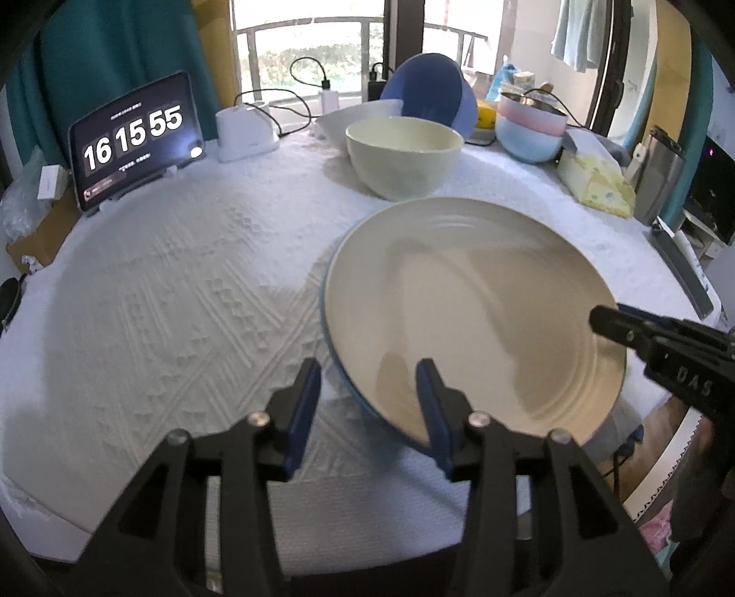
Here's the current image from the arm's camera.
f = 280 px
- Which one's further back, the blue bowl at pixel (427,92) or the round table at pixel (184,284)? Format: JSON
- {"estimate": "blue bowl"}
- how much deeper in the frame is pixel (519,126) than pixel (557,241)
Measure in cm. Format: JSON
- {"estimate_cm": 13.5}
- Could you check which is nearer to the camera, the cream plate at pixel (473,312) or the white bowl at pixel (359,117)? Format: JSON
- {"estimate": "cream plate"}
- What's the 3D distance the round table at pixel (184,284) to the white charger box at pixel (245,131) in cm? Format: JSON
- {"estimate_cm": 30.5}
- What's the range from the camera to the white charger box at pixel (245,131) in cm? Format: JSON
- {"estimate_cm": 36.5}
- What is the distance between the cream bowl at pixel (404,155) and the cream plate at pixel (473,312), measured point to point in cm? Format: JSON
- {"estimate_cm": 14.2}
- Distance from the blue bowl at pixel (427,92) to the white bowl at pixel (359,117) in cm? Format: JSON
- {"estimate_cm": 13.3}
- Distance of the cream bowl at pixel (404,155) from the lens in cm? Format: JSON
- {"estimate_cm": 21.8}
